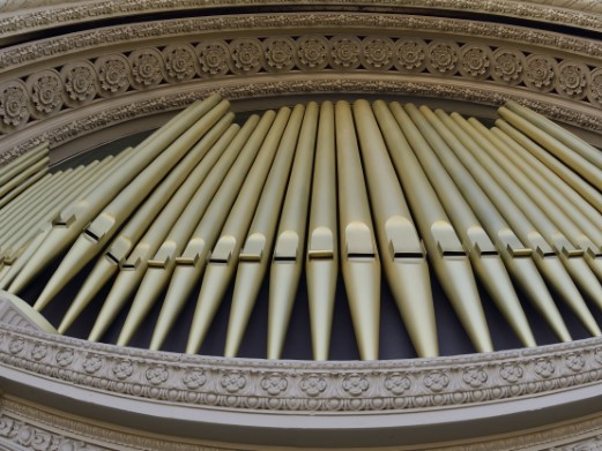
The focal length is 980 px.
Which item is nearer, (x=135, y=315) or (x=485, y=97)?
(x=135, y=315)

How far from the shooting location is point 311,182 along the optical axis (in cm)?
575

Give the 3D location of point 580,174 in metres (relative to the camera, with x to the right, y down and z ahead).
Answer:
(1.68, -0.31, 5.85)

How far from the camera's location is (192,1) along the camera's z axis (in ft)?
23.2

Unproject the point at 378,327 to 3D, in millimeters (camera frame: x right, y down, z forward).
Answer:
(333, 437, 4208)

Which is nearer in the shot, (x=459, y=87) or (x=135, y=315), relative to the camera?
(x=135, y=315)

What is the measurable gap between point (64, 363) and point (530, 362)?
6.10ft

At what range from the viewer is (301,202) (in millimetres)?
5298

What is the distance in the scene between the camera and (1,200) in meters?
5.62

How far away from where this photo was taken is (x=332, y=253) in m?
4.58

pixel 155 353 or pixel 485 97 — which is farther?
pixel 485 97

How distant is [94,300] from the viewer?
4661 millimetres

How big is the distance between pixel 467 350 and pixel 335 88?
3.58 metres

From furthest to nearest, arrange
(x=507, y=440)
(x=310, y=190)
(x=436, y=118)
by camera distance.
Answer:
(x=436, y=118) → (x=310, y=190) → (x=507, y=440)

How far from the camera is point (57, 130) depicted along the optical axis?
642 centimetres

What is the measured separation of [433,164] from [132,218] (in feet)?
5.94

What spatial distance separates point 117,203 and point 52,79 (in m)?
1.68

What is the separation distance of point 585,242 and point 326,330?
4.96ft

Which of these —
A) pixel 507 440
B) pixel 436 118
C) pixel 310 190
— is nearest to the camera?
pixel 507 440

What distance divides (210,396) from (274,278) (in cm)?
85

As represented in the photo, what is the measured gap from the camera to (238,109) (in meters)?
7.33

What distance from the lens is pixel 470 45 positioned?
289 inches

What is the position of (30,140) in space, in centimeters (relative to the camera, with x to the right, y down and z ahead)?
(-169, -53, 622)
